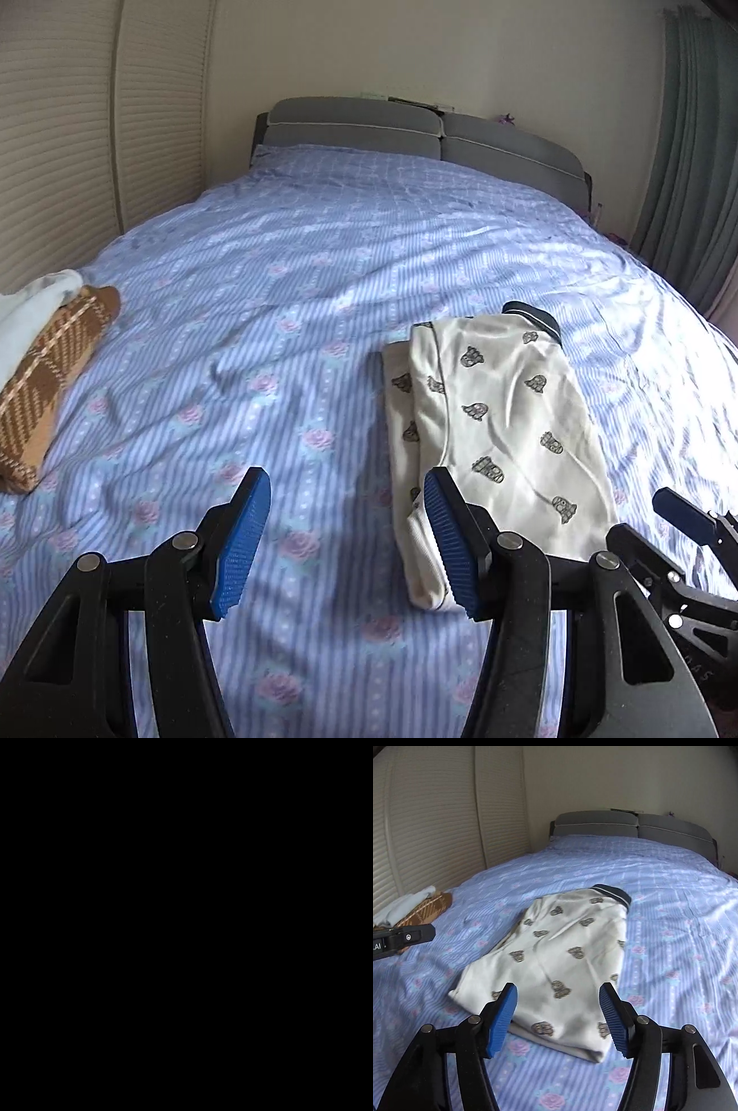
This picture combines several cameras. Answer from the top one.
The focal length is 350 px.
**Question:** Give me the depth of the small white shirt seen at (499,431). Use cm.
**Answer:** 25.1

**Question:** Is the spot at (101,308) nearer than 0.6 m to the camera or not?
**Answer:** yes

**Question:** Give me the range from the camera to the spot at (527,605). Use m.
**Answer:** 0.052

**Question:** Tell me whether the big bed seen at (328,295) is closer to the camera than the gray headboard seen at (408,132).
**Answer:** yes

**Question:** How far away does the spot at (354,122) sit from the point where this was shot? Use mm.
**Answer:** 1434

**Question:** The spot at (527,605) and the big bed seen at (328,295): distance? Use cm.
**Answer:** 36.3

